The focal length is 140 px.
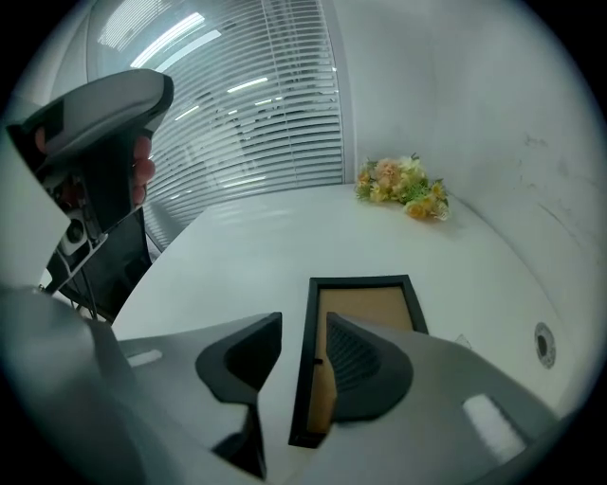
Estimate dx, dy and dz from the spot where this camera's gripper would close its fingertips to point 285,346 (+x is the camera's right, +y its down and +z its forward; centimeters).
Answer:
(-0.9, 4.7, 1.1)

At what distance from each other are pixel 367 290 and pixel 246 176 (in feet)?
1.59

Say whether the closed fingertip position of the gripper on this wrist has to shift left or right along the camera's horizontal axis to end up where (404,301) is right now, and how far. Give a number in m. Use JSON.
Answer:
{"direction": "right", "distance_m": 0.116}

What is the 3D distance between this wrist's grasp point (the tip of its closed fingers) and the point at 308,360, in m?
0.05

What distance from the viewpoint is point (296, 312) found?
0.472 feet

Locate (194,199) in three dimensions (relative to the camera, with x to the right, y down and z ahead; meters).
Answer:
(-0.444, -0.172, 0.494)

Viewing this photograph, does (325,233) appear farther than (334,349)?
Yes

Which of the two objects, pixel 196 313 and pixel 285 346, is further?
pixel 196 313

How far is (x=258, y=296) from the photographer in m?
0.17

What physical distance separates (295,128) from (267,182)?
193 millimetres

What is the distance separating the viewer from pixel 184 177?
435 mm

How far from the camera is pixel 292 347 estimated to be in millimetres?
116

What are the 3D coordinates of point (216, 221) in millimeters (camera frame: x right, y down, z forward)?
(-246, -57, 370)

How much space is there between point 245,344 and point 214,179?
55.7cm

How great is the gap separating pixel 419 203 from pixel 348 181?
9.86 inches

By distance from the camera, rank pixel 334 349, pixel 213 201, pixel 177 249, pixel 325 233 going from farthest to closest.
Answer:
pixel 213 201 → pixel 177 249 → pixel 325 233 → pixel 334 349

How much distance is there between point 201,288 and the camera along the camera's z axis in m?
0.18

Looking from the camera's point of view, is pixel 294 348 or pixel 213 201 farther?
pixel 213 201

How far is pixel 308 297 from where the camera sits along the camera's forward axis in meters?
0.15

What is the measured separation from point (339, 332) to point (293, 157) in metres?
0.46

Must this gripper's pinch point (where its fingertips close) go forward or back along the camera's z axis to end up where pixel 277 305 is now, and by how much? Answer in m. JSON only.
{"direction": "forward", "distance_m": 0.047}

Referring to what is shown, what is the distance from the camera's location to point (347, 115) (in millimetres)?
315

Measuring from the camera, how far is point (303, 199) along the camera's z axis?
1.222 feet

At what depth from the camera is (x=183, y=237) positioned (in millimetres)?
333

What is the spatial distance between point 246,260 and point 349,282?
16.0cm

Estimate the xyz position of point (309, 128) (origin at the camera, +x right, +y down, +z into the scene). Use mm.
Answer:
(19, -331, 355)

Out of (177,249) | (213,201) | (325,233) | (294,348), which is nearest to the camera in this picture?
(294,348)
